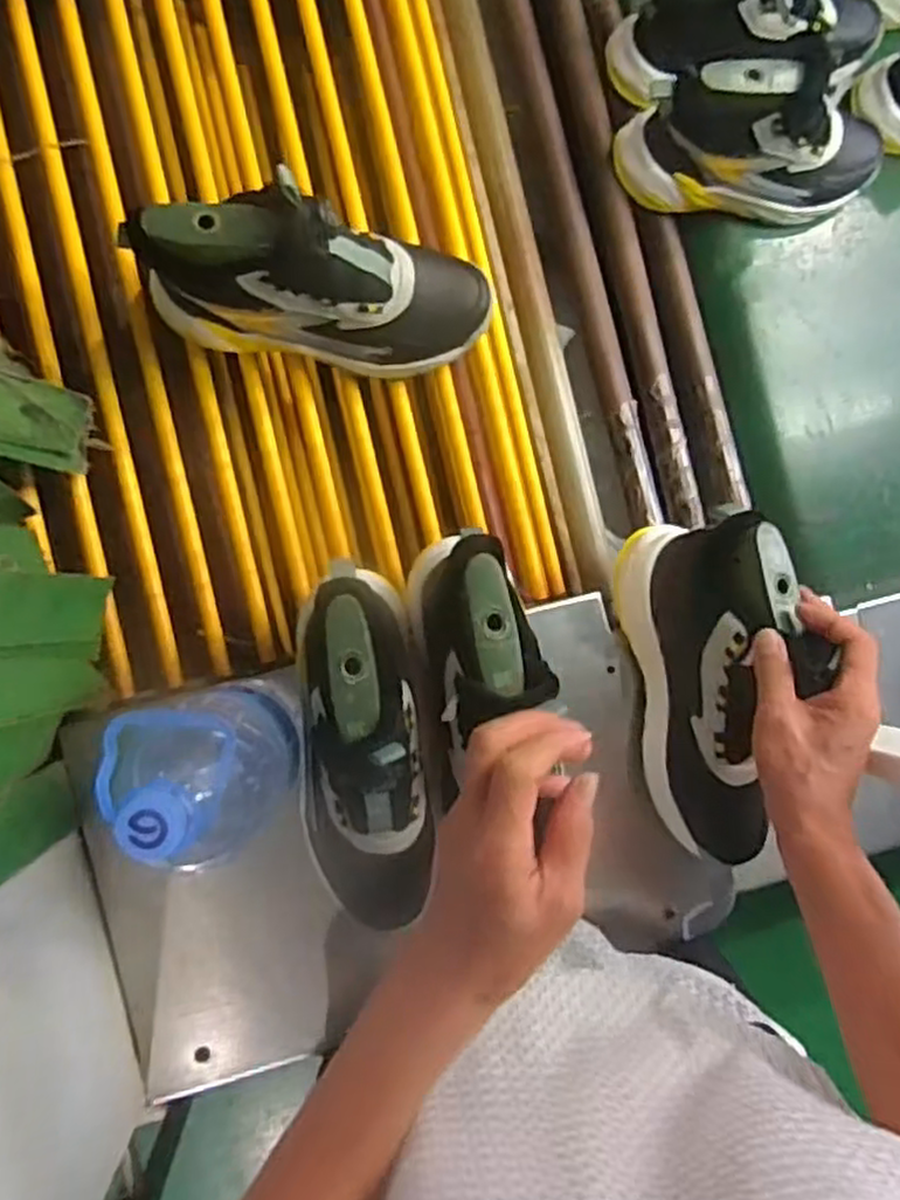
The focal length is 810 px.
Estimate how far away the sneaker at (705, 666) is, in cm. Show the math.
Edge pixels: (678, 526), (738, 866)
Real size across the line of sight ~ 25.5 cm
Size in the image = sqrt((738 - 678)**2 + (866 - 526)**2) = 345 px
Depth = focal length * real size / size in the image = 810 * 25.5 / 345 = 59.9 cm
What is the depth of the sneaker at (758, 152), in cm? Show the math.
Edge pixels: (612, 162), (878, 135)
Real size across the line of sight ~ 24.4 cm
Size in the image = sqrt((878 - 612)**2 + (162 - 135)**2) = 267 px
Depth = focal length * real size / size in the image = 810 * 24.4 / 267 = 74.0 cm
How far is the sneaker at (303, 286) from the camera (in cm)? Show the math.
Edge pixels: (117, 236), (492, 300)
Real size across the line of sight ~ 28.3 cm
Size in the image = sqrt((492 - 117)**2 + (300 - 236)**2) = 380 px
Depth = focal length * real size / size in the image = 810 * 28.3 / 380 = 60.3 cm
